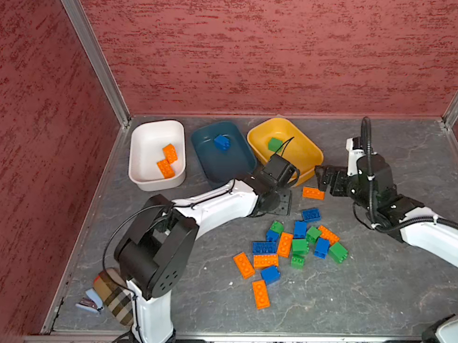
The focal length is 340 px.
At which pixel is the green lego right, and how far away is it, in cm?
(337, 250), 89.9 cm
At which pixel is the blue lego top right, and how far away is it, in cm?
(309, 215), 97.5 cm
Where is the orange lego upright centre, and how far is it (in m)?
(286, 238), 0.942 m
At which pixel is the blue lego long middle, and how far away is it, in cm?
(258, 247), 91.8 cm
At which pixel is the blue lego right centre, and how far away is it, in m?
(320, 251), 0.896 m
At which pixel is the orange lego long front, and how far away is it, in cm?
(260, 292), 84.5 cm
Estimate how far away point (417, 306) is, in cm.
83.7
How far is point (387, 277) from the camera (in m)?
0.88
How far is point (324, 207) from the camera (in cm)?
100.9
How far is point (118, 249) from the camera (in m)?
0.52
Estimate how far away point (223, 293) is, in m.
0.86
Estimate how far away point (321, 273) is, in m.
0.89
